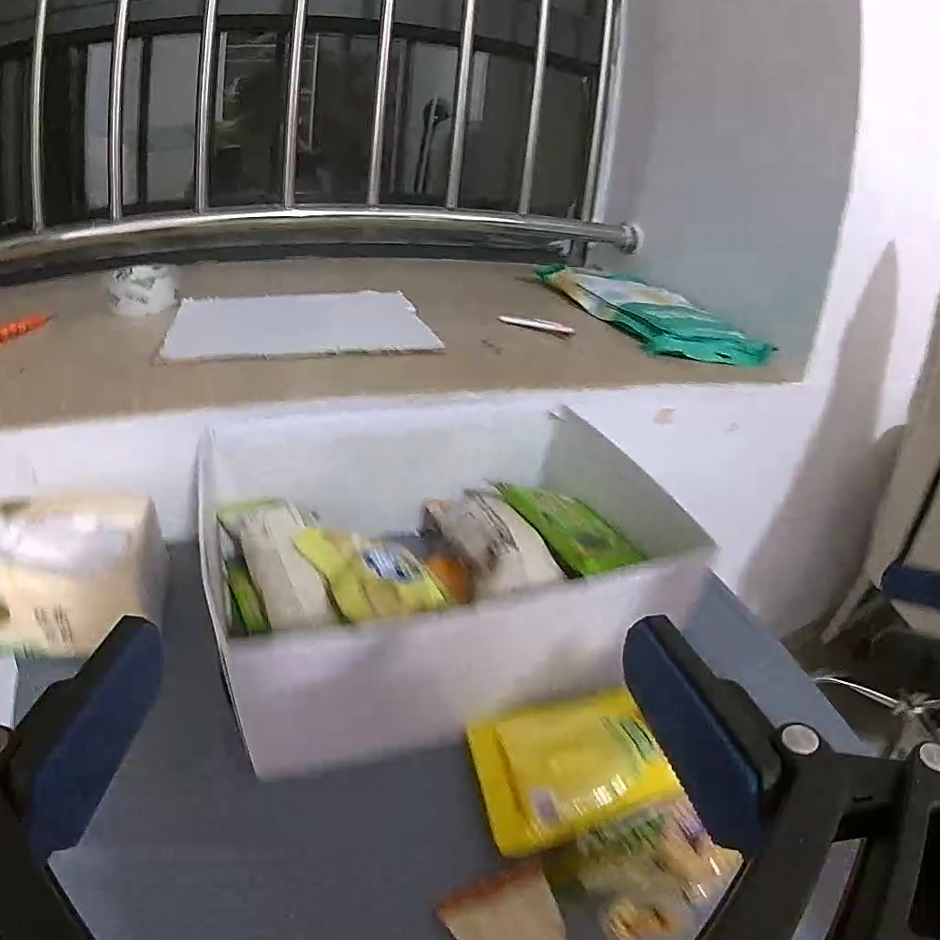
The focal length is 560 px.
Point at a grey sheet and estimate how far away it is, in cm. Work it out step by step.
Pixel: (300, 325)
Edges: (167, 331), (422, 321)
Span in pixels = √((422 − 167)² + (331 − 321)²) = 255 px
Actual span ≈ 27.4 cm
Depth = focal length × actual span / span in pixels = 560 × 27.4 / 255 = 60.2 cm
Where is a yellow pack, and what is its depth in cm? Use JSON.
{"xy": [373, 578], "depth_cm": 32.1}
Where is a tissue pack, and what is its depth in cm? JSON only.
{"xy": [64, 569], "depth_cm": 29.1}
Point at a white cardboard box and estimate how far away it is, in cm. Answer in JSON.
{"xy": [443, 674], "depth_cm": 26.4}
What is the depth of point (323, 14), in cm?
65.0
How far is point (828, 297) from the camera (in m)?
0.55
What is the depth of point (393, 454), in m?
0.43
